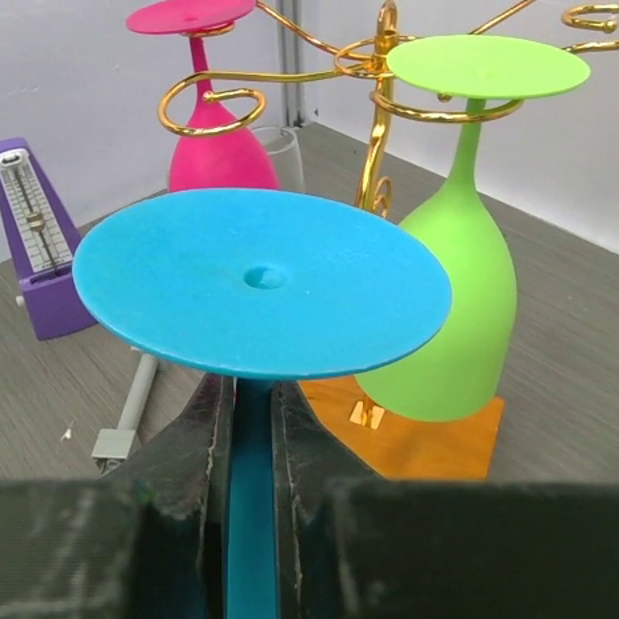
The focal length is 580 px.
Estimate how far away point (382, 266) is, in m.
0.121
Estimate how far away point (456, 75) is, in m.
0.213
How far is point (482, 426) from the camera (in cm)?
48.7
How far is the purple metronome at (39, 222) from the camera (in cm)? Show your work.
True size ≈ 20.9 cm
Edge pixels: (22, 139), (63, 335)
Size in the image = √((63 - 22)² + (335 - 139)²) = 200 px
Depth = focal length × true size / size in the image = 580 × 20.9 / 200 = 60.6 cm
